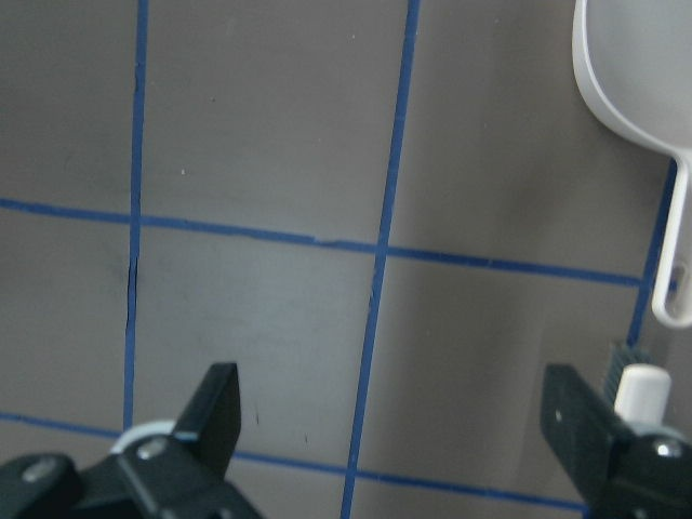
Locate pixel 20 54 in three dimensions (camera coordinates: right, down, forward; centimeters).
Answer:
(-31.1, -19.1, 46.7)

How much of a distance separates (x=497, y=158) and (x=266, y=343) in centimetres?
27.6

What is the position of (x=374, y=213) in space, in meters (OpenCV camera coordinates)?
(0.022, -0.041, 0.455)

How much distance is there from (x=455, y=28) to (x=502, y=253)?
0.200 m

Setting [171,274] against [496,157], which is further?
[171,274]

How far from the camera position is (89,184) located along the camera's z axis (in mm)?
475

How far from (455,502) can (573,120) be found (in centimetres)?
37.2

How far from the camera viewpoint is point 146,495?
8.4 centimetres

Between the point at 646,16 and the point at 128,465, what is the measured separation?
0.481 meters

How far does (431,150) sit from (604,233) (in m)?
0.173

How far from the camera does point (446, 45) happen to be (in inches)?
16.82

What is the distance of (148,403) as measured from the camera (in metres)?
0.505

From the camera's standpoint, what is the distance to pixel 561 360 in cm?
46.3

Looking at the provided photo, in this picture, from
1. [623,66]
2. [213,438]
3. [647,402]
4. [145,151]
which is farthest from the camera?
[145,151]

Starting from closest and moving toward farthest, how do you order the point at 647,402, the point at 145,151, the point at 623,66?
the point at 647,402, the point at 623,66, the point at 145,151

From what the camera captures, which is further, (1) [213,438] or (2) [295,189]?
(2) [295,189]

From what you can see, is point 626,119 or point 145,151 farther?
point 145,151

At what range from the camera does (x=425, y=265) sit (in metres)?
0.464

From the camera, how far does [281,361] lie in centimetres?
48.8

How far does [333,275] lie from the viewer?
47.0 centimetres

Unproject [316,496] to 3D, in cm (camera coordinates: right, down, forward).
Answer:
(-3.4, 23.8, 49.8)

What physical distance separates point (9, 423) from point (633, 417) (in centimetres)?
59.4

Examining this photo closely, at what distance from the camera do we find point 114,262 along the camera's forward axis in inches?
19.21
